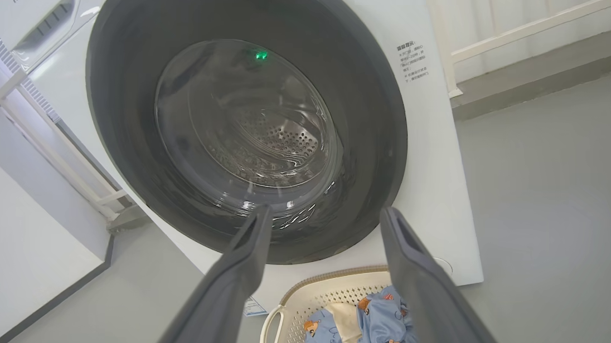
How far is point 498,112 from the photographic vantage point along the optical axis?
3.467ft

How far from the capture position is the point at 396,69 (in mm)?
351

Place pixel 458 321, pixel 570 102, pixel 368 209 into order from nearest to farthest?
1. pixel 458 321
2. pixel 368 209
3. pixel 570 102

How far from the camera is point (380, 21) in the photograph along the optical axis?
0.329 meters

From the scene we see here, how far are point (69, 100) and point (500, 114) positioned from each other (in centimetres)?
127.6

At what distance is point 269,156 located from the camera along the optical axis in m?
0.499

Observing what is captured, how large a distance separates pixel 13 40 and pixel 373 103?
0.552 meters

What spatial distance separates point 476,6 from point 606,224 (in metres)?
0.923

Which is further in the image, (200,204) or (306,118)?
(200,204)

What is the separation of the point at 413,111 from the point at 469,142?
0.753 meters

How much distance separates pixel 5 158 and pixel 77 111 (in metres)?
1.407

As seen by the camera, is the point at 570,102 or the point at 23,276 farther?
the point at 23,276

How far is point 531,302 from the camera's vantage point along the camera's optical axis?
0.461 metres

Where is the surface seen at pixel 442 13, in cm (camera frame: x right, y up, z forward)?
(53.8, 62.3, 108.7)

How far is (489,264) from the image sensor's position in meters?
0.561

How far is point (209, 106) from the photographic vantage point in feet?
1.498

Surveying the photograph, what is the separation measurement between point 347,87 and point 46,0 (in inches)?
17.03

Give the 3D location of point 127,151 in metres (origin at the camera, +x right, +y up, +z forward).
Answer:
(-0.294, 0.032, 0.465)

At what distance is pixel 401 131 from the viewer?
1.111ft

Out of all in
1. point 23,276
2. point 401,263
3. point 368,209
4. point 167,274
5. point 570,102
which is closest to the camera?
point 401,263

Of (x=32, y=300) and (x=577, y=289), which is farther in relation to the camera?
(x=32, y=300)

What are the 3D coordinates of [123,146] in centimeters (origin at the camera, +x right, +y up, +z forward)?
(-29.7, 4.1, 46.0)

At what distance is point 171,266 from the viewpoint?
119.0 centimetres
